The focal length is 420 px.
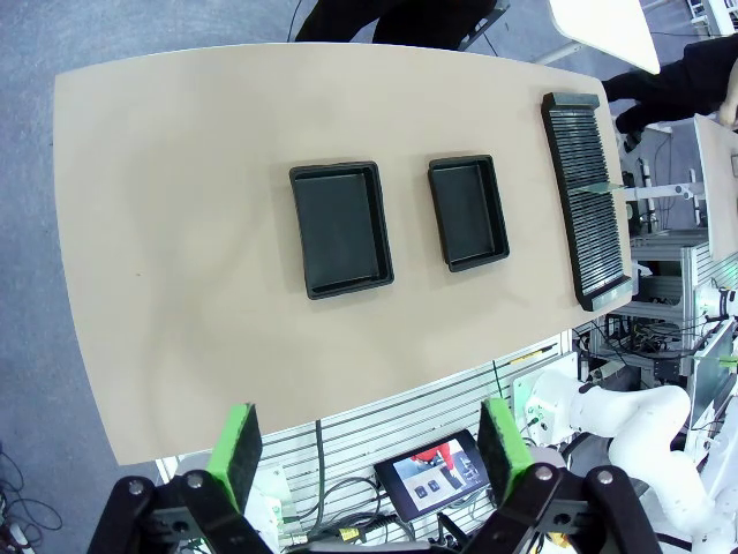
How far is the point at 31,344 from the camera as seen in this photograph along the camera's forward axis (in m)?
1.093

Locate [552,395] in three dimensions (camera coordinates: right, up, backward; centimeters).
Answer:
(45.3, -27.7, -93.1)

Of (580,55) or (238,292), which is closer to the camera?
(238,292)

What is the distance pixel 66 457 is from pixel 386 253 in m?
1.440

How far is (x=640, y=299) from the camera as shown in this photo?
2.036 m

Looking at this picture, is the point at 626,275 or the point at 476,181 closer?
the point at 476,181

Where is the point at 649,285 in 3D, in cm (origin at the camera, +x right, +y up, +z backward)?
(159.4, -1.8, -198.5)

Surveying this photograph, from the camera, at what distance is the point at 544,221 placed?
31.70 inches

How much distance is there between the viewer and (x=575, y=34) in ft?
2.808

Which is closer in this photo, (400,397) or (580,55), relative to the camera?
(400,397)

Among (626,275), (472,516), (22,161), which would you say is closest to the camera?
(626,275)

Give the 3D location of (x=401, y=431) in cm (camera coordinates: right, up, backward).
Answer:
(7.2, -32.0, -85.8)

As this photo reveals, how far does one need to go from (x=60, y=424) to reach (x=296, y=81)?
1410mm

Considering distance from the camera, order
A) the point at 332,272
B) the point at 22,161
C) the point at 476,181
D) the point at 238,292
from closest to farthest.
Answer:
the point at 238,292, the point at 332,272, the point at 476,181, the point at 22,161

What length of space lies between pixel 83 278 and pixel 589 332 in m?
2.241

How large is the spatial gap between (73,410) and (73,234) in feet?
3.538

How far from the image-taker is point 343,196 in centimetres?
62.8

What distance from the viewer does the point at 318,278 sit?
620 mm

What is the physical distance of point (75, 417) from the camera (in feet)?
3.834

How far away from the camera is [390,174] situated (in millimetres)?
659

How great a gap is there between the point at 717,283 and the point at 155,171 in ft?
7.428

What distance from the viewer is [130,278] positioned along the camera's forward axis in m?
0.511

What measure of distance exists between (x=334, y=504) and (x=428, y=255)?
561 mm
